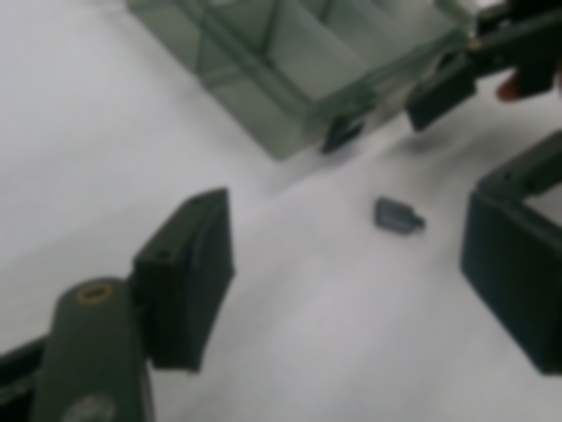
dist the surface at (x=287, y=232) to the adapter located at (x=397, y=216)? Close to 57mm.
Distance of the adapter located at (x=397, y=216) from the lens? 184mm or so.
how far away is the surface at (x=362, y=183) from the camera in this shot I'd estimate 199mm.
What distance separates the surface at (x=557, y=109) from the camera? 305mm from the camera.
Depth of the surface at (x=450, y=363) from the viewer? About 162mm from the camera.
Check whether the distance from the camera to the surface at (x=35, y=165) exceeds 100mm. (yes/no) yes
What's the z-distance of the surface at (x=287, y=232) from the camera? Roughly 171mm.
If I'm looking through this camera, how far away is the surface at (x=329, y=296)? 162mm or so.
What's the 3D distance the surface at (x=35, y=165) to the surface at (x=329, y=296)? Approximately 127mm.
